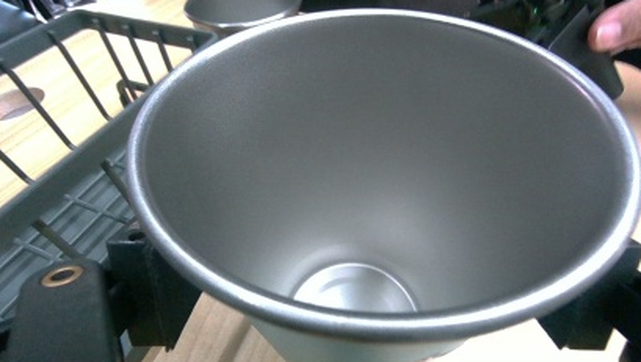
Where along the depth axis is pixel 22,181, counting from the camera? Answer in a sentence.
From where the picture was taken, pixel 22,181 is about 240 mm away.
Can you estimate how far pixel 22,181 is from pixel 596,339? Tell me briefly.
The 3D distance between pixel 596,339 and pixel 22,181 comes to 322 mm.
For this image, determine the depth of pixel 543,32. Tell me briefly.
The depth at pixel 543,32 is 214 mm.
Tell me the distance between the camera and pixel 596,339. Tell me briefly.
Pixel 596,339 lies at roughly 71 mm from the camera.
